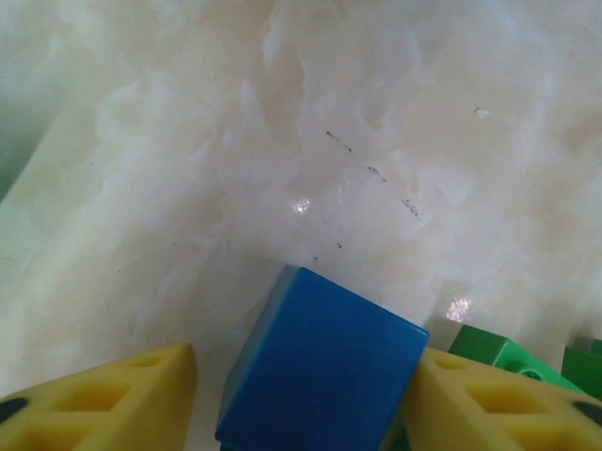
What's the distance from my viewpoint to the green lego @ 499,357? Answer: 93mm
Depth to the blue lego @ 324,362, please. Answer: 74mm
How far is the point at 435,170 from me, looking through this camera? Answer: 115mm
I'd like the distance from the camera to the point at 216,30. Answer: 111mm
